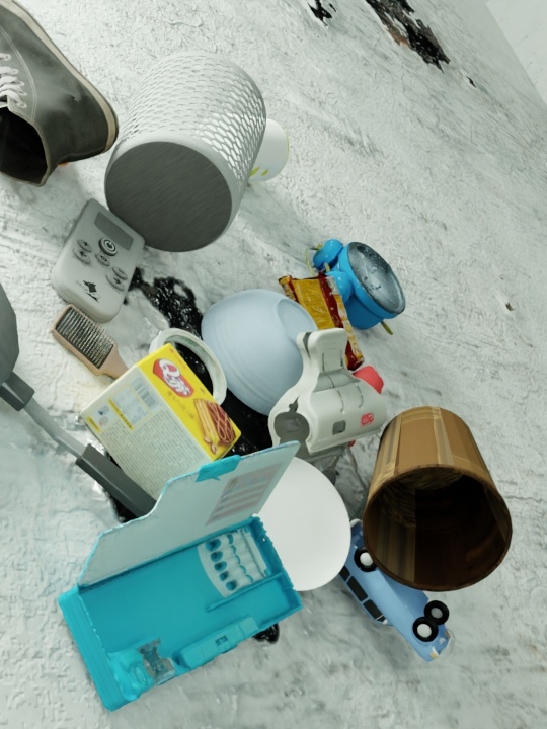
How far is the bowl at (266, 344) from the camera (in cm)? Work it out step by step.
Opposite edges: (210, 306), (297, 381)
Physical size across the line of sight ≈ 12.5 cm
Size in the image = √((297 - 210)² + (381 - 306)²) = 115 px
Focal length ≈ 930 px
Distance from the camera = focal length × physical size / size in the image = 930 × 12.5 / 115 = 101.1 cm
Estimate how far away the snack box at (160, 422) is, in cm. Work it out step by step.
Opposite edges: (120, 376), (198, 469)
Physical size across the line of sight ≈ 10.5 cm
Size in the image = √((198 - 120)² + (469 - 376)²) = 121 px
Distance from the camera = focal length × physical size / size in the image = 930 × 10.5 / 121 = 80.7 cm
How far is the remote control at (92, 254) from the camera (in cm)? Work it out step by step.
Opposite edges: (120, 220), (77, 307)
Physical size across the line of sight ≈ 9.7 cm
Size in the image = √((120 - 77)² + (307 - 220)²) = 97 px
Distance from the camera = focal length × physical size / size in the image = 930 × 9.7 / 97 = 93.0 cm
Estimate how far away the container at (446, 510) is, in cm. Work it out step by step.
Opposite edges: (436, 407), (436, 592)
Physical size across the line of sight ≈ 18.3 cm
Size in the image = 592 - 407 = 185 px
Distance from the camera = focal length × physical size / size in the image = 930 × 18.3 / 185 = 92.0 cm
